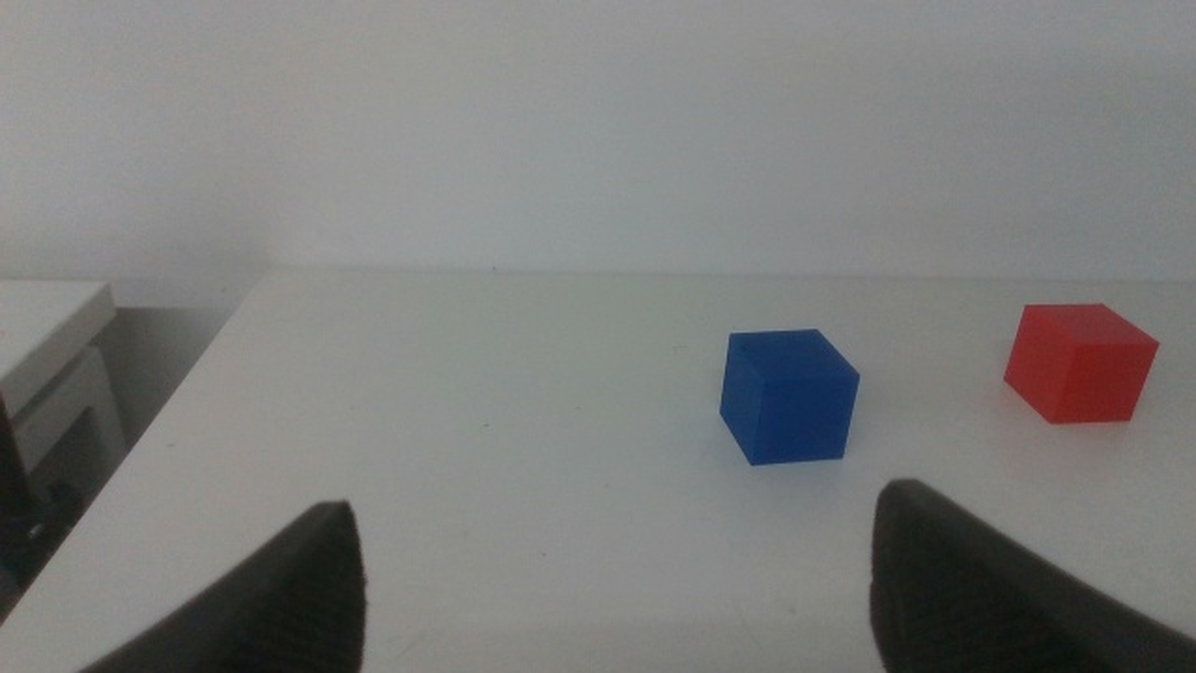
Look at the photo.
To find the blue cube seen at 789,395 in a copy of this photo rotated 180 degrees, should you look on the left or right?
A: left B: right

A

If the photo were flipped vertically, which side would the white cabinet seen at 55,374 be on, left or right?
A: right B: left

B

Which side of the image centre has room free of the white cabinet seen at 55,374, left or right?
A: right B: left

A

